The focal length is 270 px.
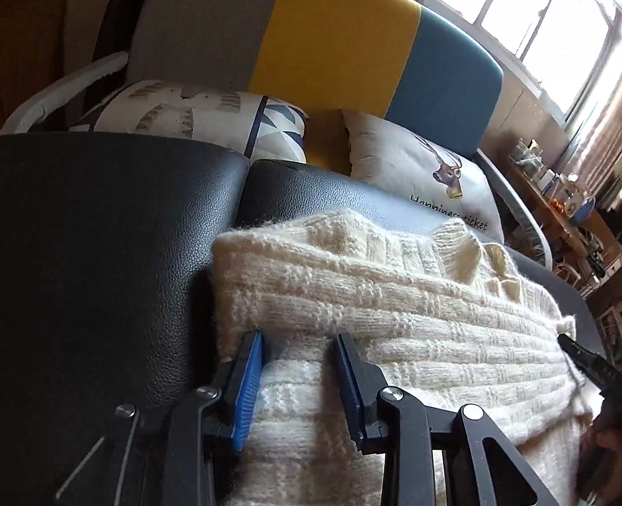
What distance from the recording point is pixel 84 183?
0.520 feet

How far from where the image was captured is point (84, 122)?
1.154ft

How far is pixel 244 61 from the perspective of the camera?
1.826 feet

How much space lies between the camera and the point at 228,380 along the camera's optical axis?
0.271ft

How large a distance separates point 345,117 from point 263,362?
0.693 meters

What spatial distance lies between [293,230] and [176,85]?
22.57 inches

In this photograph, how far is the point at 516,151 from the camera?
37.62 inches

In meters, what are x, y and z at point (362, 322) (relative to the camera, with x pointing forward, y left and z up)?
(0.129, -0.025, -0.034)

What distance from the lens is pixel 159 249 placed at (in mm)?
150

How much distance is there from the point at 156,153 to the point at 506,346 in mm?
329

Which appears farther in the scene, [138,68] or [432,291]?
[138,68]

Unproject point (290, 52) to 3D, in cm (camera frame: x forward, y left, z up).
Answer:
(55.6, 4.3, 50.8)

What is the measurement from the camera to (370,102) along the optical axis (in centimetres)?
66.0

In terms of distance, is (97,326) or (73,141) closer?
(97,326)

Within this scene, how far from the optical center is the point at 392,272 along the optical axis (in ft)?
0.491

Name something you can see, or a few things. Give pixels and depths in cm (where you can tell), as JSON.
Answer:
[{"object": "sofa", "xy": [331, 37], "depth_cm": 53.8}, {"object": "deer pillow", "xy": [429, 170], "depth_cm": 59.2}, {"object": "cluttered wooden shelf", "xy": [563, 206]}, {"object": "cream knitted sweater", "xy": [385, 313], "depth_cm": 13.5}, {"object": "triangle-print pillow", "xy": [207, 117], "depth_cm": 43.3}]

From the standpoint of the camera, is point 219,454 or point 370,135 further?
point 370,135

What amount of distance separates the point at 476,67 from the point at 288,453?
38.95 inches
